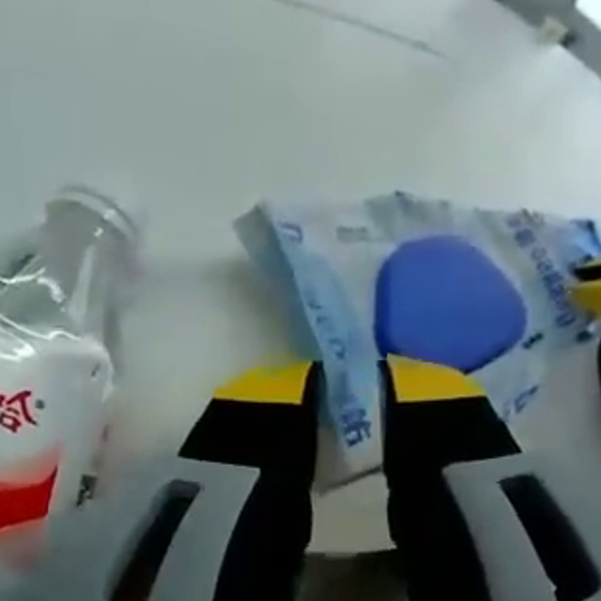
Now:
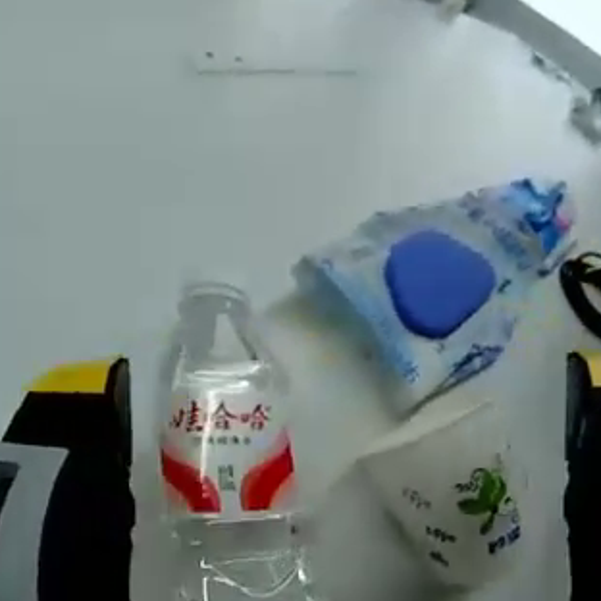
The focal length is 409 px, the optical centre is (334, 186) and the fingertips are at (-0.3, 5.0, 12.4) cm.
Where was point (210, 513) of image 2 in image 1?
out of view
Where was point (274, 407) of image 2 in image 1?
[55, 408]
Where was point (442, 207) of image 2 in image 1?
[485, 215]
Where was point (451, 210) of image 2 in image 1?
[495, 224]
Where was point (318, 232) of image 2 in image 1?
[308, 191]
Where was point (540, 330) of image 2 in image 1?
[561, 411]
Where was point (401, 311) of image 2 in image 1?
[381, 331]
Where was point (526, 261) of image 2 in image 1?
[569, 316]
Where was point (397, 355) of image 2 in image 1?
[346, 393]
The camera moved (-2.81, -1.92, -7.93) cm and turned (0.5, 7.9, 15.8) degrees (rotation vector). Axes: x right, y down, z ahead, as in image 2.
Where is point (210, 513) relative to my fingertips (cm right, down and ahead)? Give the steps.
Same point in image 1: out of view, so can't triangulate
Depth ≈ 9.1 cm
Right of the camera ≈ -3.8 cm
Down from the camera ≈ 10.0 cm
Offset = (right, down, depth) - fingertips = (-3.8, 10.0, 9.1) - (-0.3, 5.0, 12.4) = (-3.5, 5.0, -3.3) cm
Between the fingers? no
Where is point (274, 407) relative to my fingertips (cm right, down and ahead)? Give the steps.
Same point in image 1: (55, 408)
Lens distortion: too large to triangulate
Depth ≈ 13.0 cm
Right of the camera ≈ -2.2 cm
Down from the camera ≈ 7.9 cm
Offset = (right, down, depth) - fingertips = (-2.2, 7.9, 13.0) - (-0.3, 5.0, 12.4) = (-1.9, 2.9, 0.6) cm
Between the fingers? no
